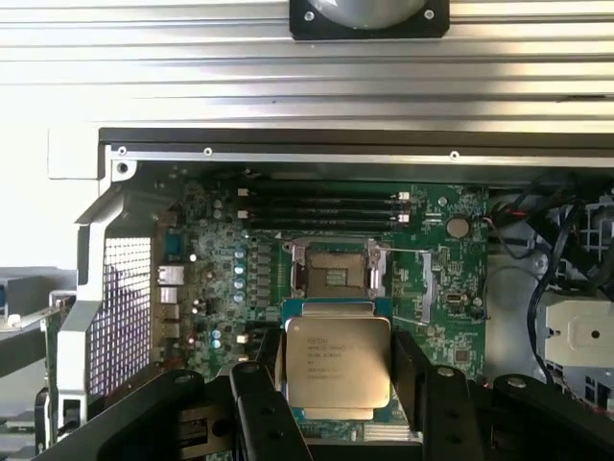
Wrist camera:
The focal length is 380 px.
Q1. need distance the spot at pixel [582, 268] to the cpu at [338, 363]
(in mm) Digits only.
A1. 275

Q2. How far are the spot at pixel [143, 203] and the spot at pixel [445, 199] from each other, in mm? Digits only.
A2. 264

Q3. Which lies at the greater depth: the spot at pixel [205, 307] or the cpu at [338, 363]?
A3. spot at pixel [205, 307]

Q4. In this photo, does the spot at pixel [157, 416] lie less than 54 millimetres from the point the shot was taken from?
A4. No

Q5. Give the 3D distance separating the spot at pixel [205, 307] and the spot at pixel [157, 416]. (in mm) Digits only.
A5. 290

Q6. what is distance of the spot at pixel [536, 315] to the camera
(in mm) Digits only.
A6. 311

